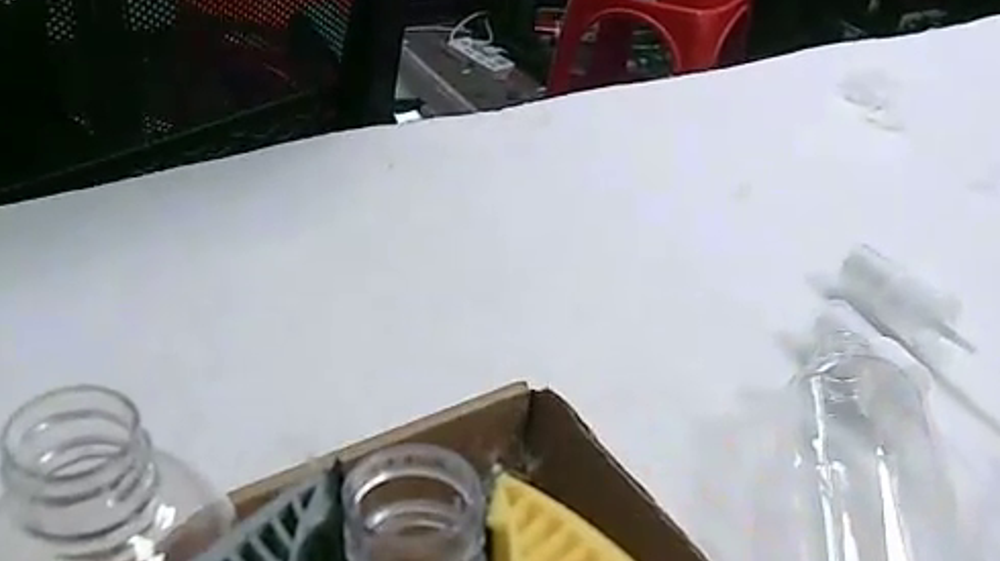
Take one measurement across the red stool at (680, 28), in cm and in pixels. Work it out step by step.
Physical span ≈ 31.0 cm
Opposite edges: (569, 4), (742, 42)
Span in pixels = √((742 − 569)² + (42 − 4)²) = 177 px
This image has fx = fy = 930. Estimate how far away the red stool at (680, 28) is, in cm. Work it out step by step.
Depth = focal length × physical span ÷ span in pixels = 930 × 31.0 ÷ 177 = 162.9 cm
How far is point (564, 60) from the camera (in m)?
1.715
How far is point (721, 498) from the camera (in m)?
0.264
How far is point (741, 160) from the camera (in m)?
0.396
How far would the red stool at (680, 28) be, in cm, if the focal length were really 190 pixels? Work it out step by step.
Depth = focal length × physical span ÷ span in pixels = 190 × 31.0 ÷ 177 = 33.3 cm
